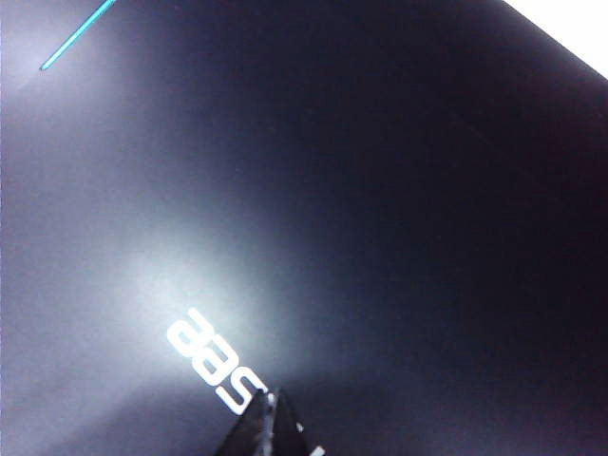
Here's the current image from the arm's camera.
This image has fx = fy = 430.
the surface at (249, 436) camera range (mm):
79
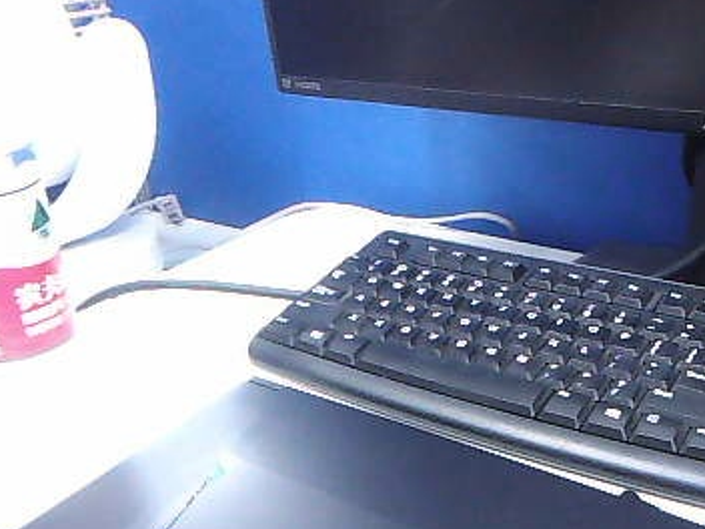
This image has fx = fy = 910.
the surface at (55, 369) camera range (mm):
534
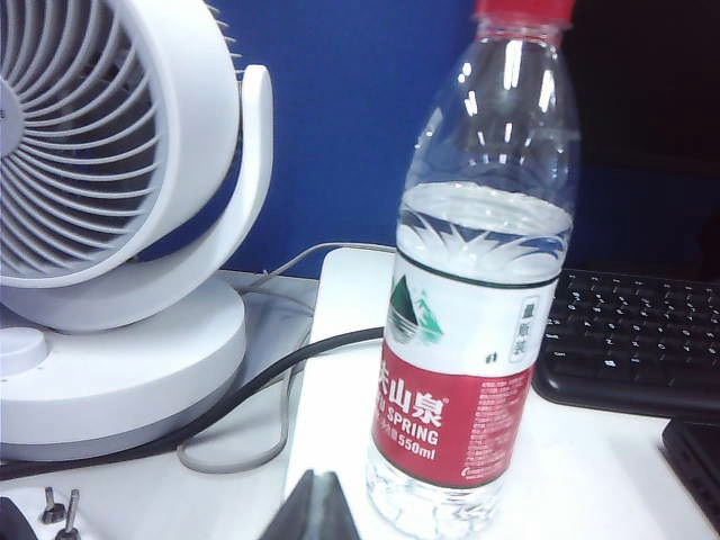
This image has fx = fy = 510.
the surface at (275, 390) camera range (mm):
367
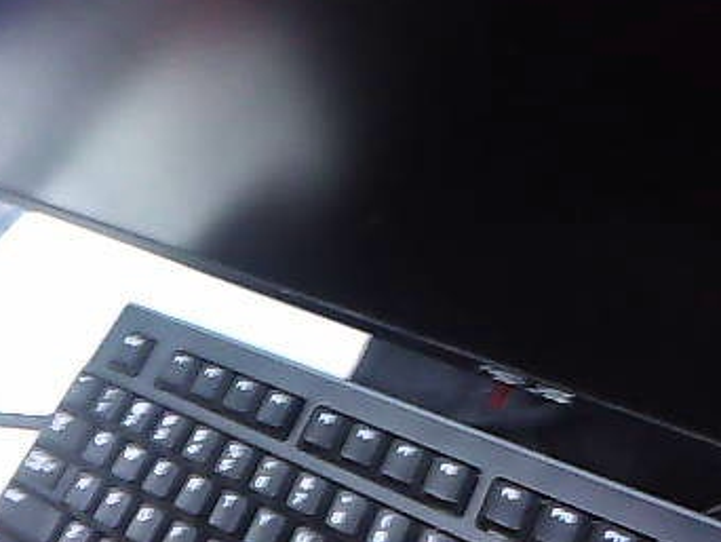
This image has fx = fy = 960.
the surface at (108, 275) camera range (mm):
534
